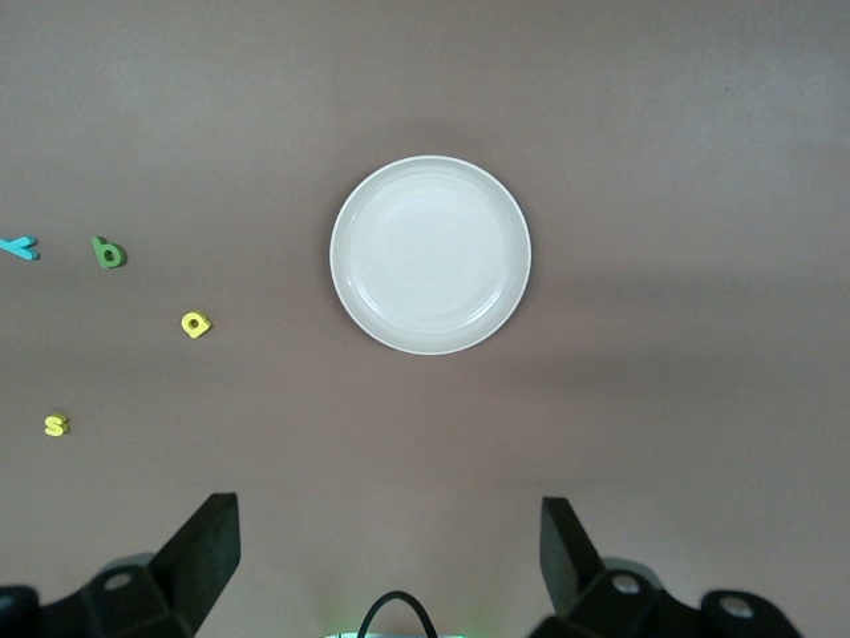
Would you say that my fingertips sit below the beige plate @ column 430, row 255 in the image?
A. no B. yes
B.
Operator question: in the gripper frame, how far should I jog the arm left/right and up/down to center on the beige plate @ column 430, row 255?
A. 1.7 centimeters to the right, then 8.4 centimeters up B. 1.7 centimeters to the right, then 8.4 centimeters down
A.
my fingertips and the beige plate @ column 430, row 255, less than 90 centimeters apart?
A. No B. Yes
B.
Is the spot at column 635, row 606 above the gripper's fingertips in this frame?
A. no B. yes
A.
